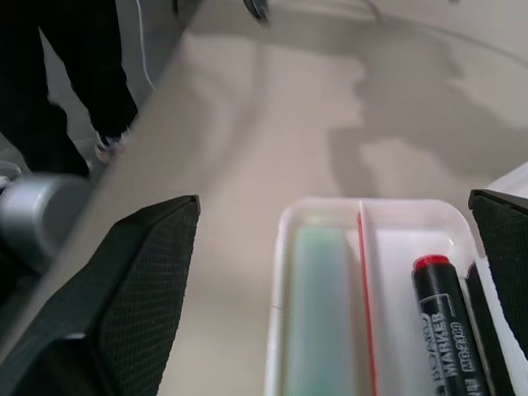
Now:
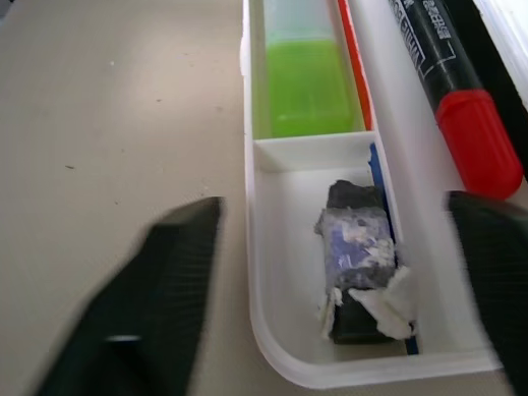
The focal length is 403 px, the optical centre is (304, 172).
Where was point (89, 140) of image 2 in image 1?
out of view
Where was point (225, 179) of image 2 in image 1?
out of view
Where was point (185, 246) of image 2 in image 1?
on the gripper
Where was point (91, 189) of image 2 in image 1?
out of view
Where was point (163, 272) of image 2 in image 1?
on the gripper
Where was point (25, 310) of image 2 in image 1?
out of view
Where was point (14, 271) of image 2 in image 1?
out of view
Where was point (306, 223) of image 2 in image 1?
out of view
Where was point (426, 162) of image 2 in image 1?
out of view
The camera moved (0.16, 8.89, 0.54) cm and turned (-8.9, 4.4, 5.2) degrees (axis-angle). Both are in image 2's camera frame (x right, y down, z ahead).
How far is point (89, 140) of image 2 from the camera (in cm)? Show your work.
Match in image 1: out of view, so can't triangulate
Estimated depth ≈ 13.7 cm
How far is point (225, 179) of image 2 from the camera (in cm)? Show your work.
Match in image 1: out of view, so can't triangulate
Estimated depth ≈ 13.0 cm
